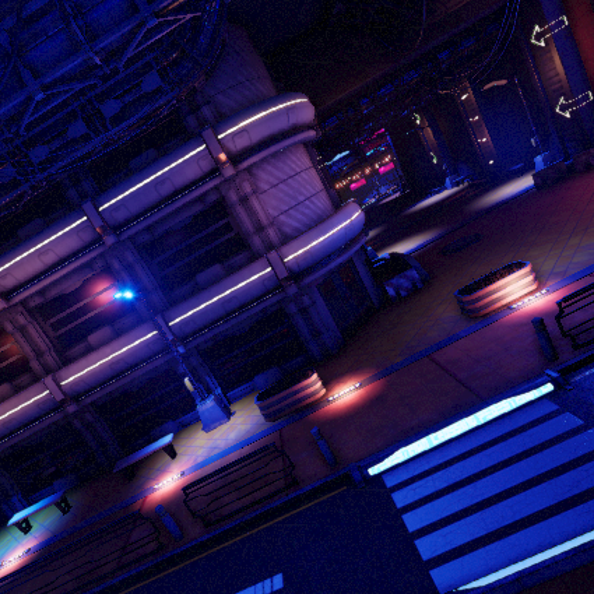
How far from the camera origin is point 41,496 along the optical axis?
17.9 m

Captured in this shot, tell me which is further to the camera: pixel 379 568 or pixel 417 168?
pixel 417 168

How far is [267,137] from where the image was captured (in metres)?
16.2

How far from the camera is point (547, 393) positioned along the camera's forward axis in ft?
32.4

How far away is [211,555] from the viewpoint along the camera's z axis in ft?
32.1

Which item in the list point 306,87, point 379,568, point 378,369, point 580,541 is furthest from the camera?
point 306,87

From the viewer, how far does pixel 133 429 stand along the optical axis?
1804cm

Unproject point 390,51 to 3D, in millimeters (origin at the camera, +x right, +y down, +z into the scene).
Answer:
(4275, -11520, 22913)

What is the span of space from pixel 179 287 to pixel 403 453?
1074 centimetres

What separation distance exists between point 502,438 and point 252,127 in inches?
477

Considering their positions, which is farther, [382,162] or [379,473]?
[382,162]

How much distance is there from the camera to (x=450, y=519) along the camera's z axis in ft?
25.8

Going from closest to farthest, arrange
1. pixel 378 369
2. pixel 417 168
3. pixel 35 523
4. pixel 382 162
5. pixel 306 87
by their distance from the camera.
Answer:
pixel 378 369 < pixel 35 523 < pixel 306 87 < pixel 417 168 < pixel 382 162

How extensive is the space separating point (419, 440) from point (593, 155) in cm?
2134

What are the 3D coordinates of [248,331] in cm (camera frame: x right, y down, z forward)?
(-203, 147, 1784)

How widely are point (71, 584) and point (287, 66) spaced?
23764 mm

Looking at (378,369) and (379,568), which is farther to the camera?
(378,369)

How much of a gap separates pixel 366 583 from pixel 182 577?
4.64 meters

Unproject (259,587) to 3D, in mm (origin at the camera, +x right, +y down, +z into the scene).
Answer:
(-747, 5699, 8240)

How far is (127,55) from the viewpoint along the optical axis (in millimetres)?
9005

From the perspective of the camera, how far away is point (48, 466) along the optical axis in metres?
17.9

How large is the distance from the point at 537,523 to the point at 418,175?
1943 inches

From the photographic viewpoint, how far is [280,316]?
17.9m
